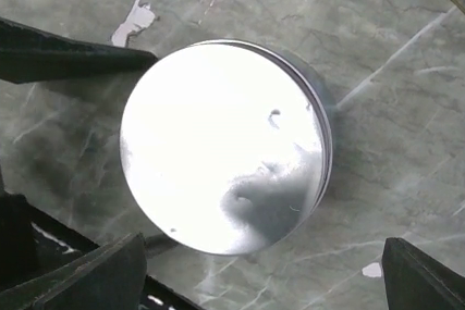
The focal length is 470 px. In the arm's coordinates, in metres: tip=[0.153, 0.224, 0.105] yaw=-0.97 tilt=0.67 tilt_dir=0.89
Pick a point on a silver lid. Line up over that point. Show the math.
Silver lid: pixel (224, 145)
Where the gripper would land: (284, 217)
Error right in the image: about -0.022 m
Error up in the image: about 0.027 m
Image right, in the arm's axes = (cos(yaw), sin(yaw)) = (cos(-0.97), sin(-0.97)) = (0.565, -0.825)
Image up, in the arm's axes = (-sin(yaw), cos(yaw)) = (0.825, 0.565)
Move = error right * image right + error up * image up = -0.022 * (0.565, -0.825) + 0.027 * (0.825, 0.565) = (0.010, 0.033) m
New position = tip + move = (0.153, 0.224) + (0.010, 0.033) = (0.163, 0.257) m
Distance to move = sqrt(0.010^2 + 0.033^2) = 0.034 m
Lined up before moving (within 0.02 m)? 0.034 >= 0.02, so no
